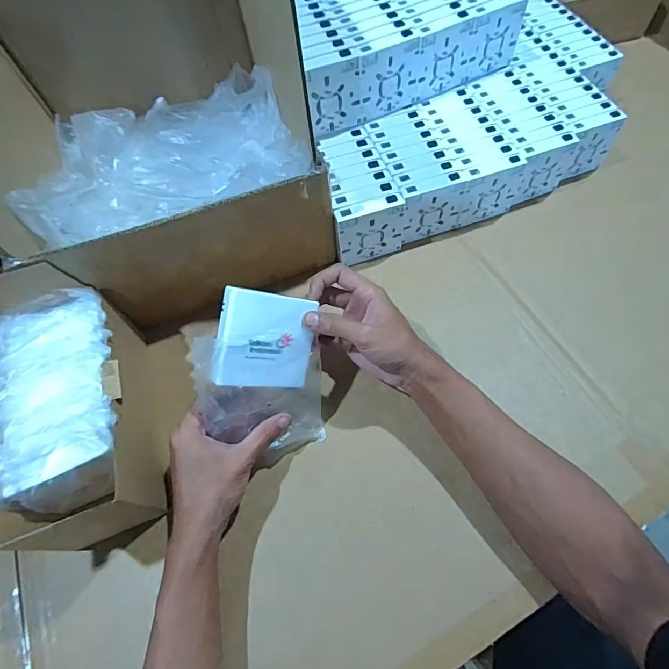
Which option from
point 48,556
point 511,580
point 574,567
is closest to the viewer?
point 574,567

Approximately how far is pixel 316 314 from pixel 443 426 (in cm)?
15.9

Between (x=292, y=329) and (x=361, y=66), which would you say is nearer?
(x=292, y=329)

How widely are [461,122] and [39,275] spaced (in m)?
0.52

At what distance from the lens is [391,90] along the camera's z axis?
519 mm

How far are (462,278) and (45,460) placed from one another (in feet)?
1.54

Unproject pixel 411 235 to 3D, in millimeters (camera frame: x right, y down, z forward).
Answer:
(107, -135, 541)

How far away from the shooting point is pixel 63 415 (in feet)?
1.21

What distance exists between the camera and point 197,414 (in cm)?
38.7

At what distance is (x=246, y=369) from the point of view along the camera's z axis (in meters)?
0.37

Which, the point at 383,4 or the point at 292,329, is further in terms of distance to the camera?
the point at 383,4

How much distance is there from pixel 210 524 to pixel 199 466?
0.160 feet

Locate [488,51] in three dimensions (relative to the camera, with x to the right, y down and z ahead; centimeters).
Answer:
(21.7, -39.7, 54.1)

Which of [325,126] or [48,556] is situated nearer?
[48,556]

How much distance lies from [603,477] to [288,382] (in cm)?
33.2

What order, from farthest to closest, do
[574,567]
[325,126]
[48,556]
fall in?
[325,126]
[48,556]
[574,567]

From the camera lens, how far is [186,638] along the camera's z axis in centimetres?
32.4

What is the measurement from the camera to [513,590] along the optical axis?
0.35 metres

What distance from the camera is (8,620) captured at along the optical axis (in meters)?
0.39

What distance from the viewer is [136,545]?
41.2 centimetres

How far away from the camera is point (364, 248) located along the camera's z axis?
20.47 inches

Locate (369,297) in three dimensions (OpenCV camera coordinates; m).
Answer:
(0.036, -0.037, 0.394)

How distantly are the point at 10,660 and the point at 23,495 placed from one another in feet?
0.51
